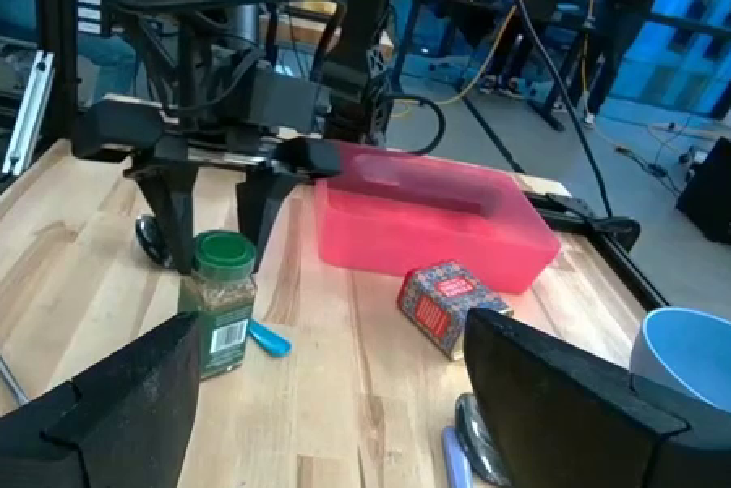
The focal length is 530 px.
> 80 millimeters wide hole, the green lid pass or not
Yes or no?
Yes.
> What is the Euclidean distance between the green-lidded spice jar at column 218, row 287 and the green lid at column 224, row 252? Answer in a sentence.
The segment joining the green-lidded spice jar at column 218, row 287 and the green lid at column 224, row 252 has a length of 24 millimeters.
